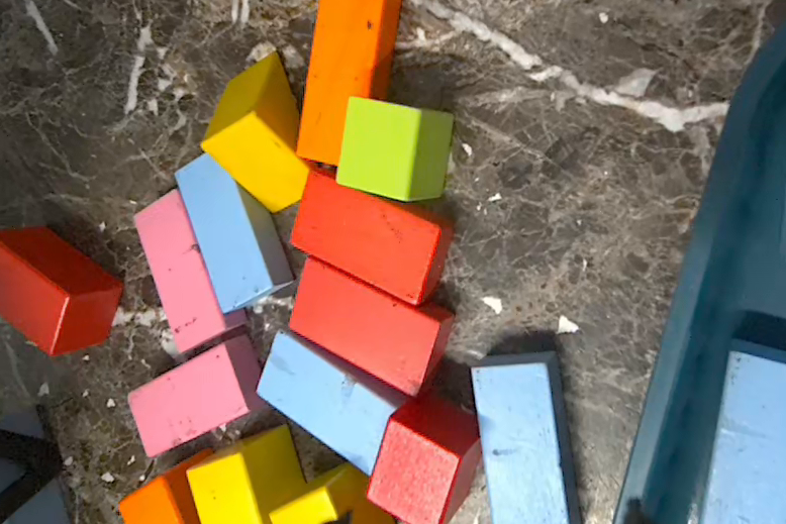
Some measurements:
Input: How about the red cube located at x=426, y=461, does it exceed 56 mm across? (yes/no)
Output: no
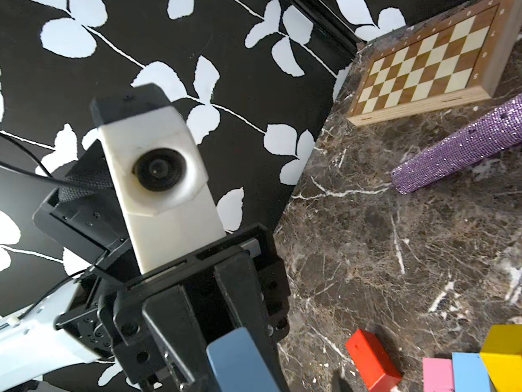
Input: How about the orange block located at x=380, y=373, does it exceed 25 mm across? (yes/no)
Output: yes
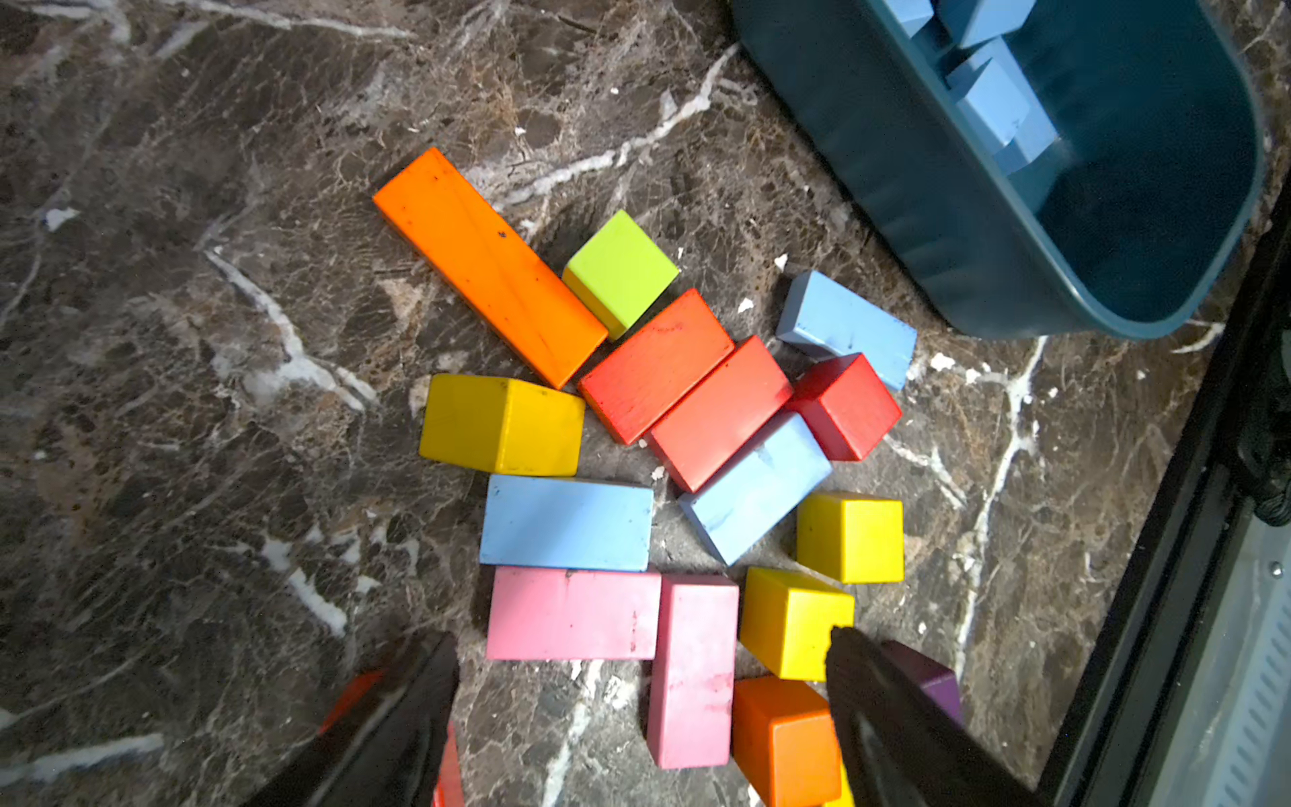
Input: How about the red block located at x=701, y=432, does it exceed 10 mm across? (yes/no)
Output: yes
